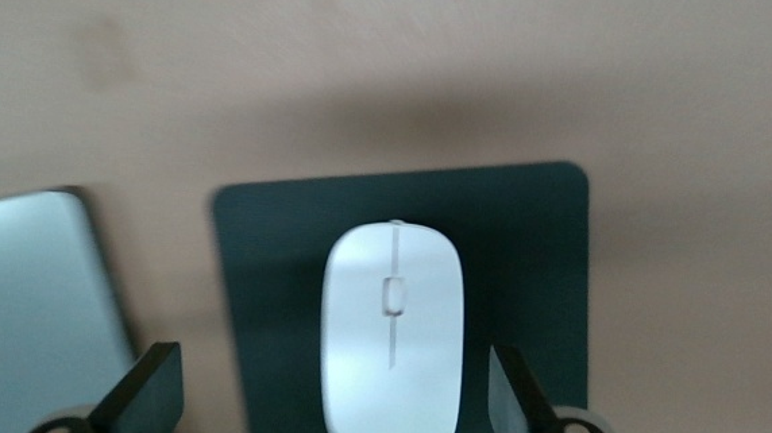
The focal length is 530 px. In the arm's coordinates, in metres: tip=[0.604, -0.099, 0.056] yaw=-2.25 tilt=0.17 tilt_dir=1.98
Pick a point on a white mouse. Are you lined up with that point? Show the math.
White mouse: pixel (394, 296)
Going straight down, the gripper lands at: (355, 279)
Offset right in the picture ≈ 0.016 m
Offset up in the picture ≈ -0.006 m
Picture right, in the arm's axes = (cos(yaw), sin(yaw)) = (cos(-2.25), sin(-2.25)) = (-0.628, -0.778)
Picture up, in the arm's axes = (-sin(yaw), cos(yaw)) = (0.778, -0.628)
Move = offset right × picture right + offset up × picture up = 0.016 × (-0.628, -0.778) + (-0.006) × (0.778, -0.628) = (-0.015, -0.009) m
Goal = tip + move = (0.604, -0.099) + (-0.015, -0.009) = (0.589, -0.108) m
Length of the move = √((-0.015)² + (-0.009)²) = 0.017 m
Lined up (within 0.02 m)? 0.017 < 0.02, so yes
